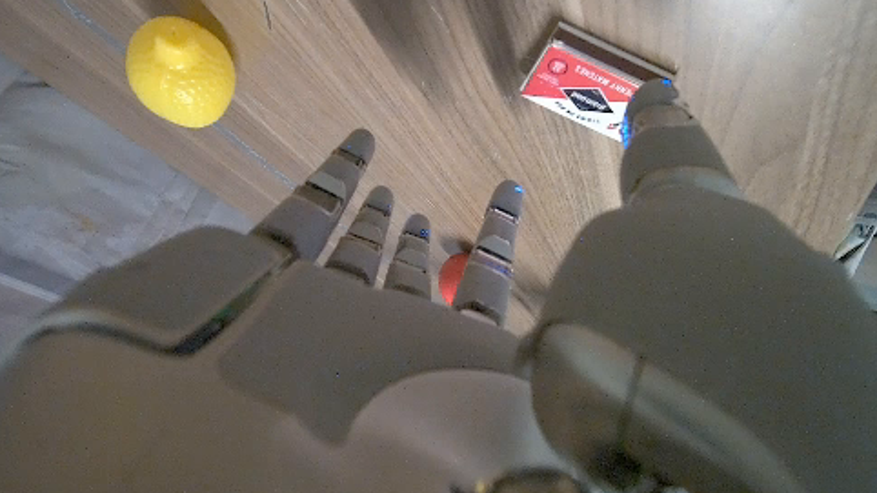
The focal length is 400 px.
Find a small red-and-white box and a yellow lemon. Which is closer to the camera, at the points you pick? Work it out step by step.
Small red-and-white box: pixel (586, 75), depth ~ 17.0 cm
Yellow lemon: pixel (179, 64), depth ~ 23.4 cm
Comparison: 17.0 < 23.4
Answer: small red-and-white box
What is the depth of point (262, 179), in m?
0.49
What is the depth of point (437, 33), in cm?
19.7
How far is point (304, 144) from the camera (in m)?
0.36
